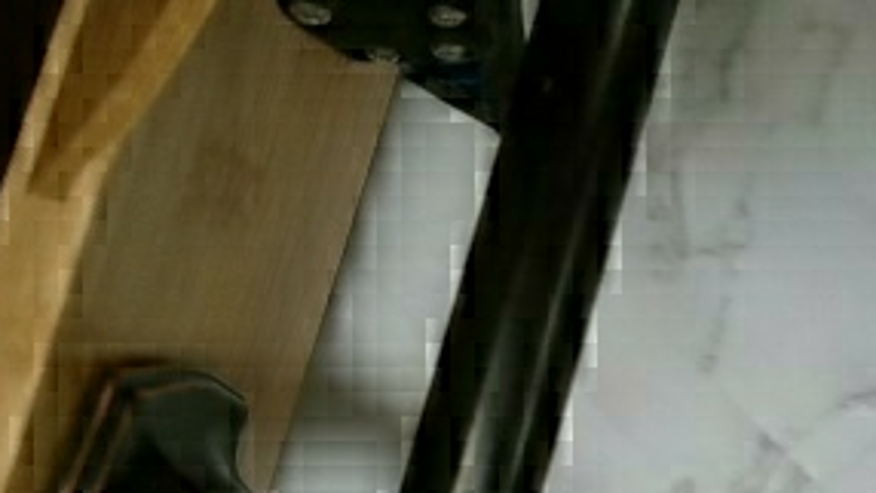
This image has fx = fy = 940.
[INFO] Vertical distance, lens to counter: 233 mm
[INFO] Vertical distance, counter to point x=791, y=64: 0 mm
